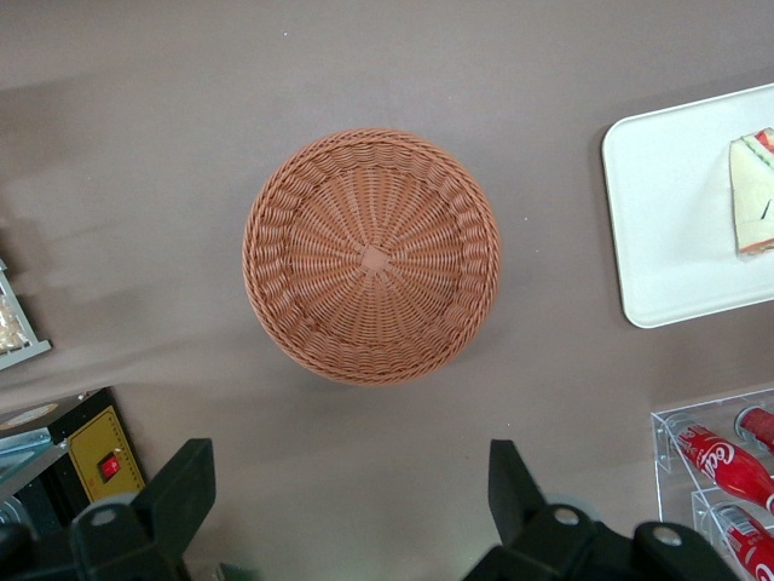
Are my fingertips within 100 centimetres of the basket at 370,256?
Yes
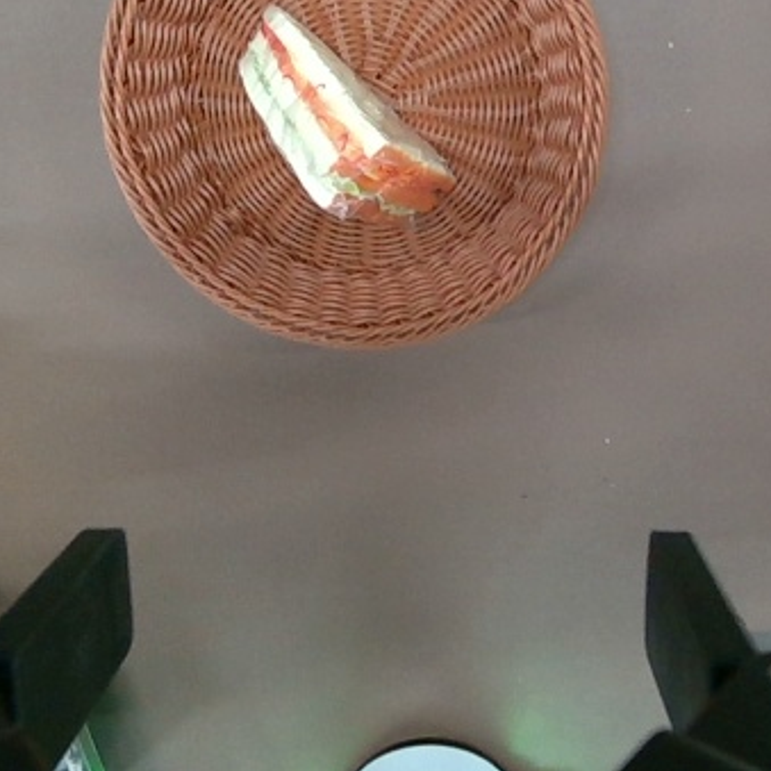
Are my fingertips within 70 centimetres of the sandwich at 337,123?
Yes
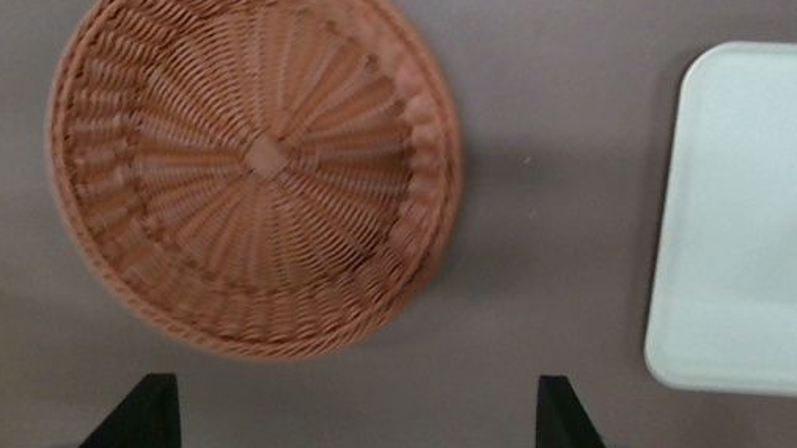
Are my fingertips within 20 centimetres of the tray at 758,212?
No
